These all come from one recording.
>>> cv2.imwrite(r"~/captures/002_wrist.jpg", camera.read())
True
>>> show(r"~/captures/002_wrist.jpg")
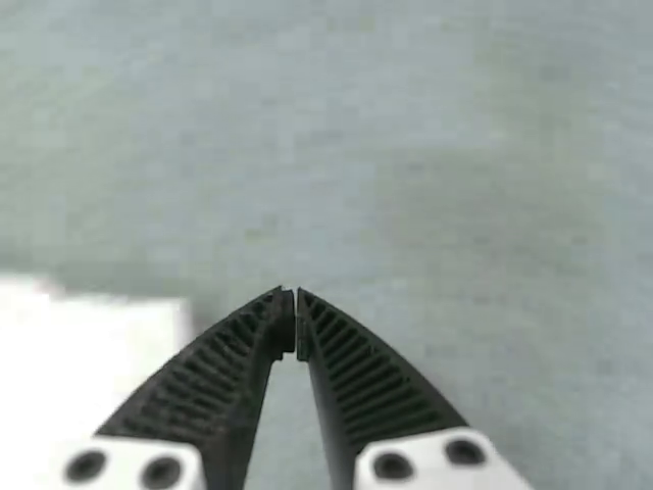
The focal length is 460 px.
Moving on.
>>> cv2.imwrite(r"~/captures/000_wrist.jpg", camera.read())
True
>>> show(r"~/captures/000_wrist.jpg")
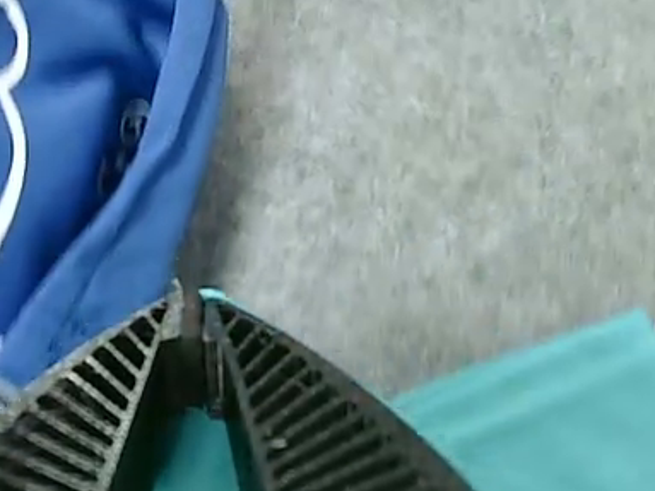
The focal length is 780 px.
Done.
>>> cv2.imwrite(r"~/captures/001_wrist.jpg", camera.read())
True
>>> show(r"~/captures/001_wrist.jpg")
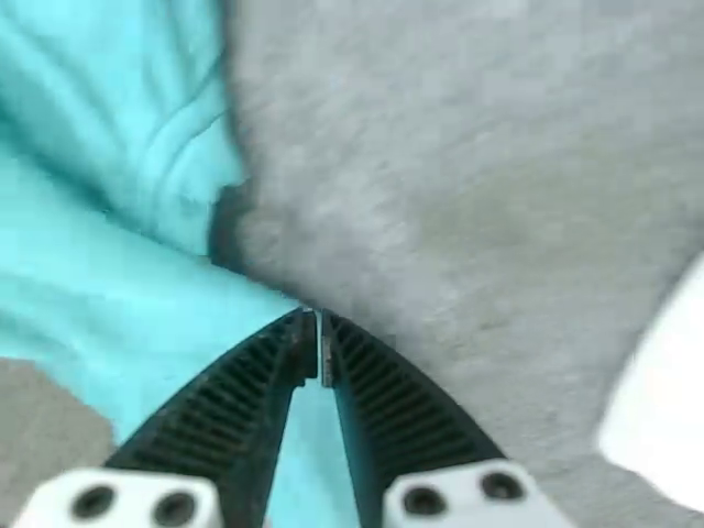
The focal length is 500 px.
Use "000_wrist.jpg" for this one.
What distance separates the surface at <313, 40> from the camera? 27.5 cm.
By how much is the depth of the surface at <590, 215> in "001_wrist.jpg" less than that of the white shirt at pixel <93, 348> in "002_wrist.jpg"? 5.4 cm.
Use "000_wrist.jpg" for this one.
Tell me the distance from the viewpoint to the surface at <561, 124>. 28.2 cm.
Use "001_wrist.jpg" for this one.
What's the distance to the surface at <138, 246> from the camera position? 14.7 cm.
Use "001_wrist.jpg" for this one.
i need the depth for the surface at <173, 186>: 14.3 cm.
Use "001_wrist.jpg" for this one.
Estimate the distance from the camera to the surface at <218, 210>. 15.5 cm.
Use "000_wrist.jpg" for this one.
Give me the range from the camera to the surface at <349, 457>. 9.5 cm.
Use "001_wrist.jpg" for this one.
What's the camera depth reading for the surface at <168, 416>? 9.2 cm.
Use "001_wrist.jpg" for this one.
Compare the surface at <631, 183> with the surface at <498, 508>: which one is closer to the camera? The surface at <498, 508>.
